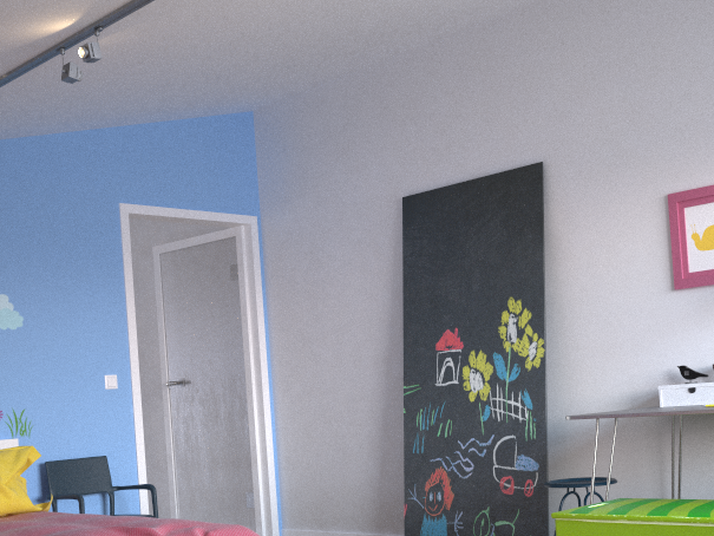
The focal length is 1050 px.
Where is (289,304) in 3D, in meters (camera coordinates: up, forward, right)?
(-0.23, 6.71, -0.43)

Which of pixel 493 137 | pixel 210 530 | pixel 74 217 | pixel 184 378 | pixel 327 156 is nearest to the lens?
pixel 210 530

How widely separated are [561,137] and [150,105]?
7.23 feet

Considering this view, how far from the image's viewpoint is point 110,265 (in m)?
6.08

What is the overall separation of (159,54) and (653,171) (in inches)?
90.1

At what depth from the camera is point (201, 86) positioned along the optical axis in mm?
5588

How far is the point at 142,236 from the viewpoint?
7921 millimetres

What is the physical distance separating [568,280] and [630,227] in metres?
0.42

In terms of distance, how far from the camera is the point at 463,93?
18.9 ft

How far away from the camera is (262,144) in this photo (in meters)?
6.95

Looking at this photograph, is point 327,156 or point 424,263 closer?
point 424,263

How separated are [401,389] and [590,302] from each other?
134 cm

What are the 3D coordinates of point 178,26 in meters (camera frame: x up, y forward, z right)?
(0.91, 4.10, -0.68)

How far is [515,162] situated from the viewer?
550cm

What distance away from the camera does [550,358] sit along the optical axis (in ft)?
17.3

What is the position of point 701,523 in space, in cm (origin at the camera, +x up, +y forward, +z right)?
(-83, 334, 113)

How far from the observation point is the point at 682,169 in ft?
15.9

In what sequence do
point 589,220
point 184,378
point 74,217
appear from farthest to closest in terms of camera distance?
point 184,378 → point 74,217 → point 589,220

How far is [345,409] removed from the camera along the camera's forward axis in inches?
249

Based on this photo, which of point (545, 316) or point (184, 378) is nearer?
point (545, 316)

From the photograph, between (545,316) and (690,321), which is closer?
(690,321)

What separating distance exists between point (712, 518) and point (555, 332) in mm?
2032

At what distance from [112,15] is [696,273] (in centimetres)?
274
